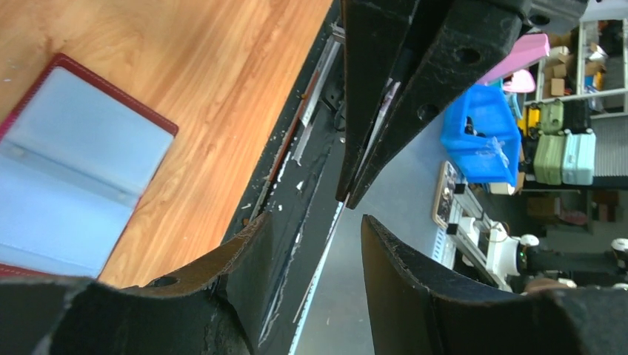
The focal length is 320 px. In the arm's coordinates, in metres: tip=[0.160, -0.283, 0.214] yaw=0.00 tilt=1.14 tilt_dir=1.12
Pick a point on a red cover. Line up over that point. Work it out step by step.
Red cover: pixel (61, 61)
Going straight down, the gripper lands at: (162, 208)
Error right in the picture ≈ -0.082 m
Error up in the picture ≈ 0.112 m
Picture right, in the arm's axes = (cos(yaw), sin(yaw)) = (cos(0.00), sin(0.00)) = (1.000, 0.000)
Picture up, in the arm's axes = (-sin(yaw), cos(yaw)) = (0.000, 1.000)
Move = error right · picture right + error up · picture up = -0.082 · (1.000, 0.000) + 0.112 · (0.000, 1.000) = (-0.082, 0.112) m
Goal = tip + move = (0.160, -0.283) + (-0.082, 0.112) = (0.078, -0.171) m
Length of the move = √((-0.082)² + 0.112²) = 0.139 m
Lined up already (within 0.02 m)? 0.139 ≥ 0.02, so no
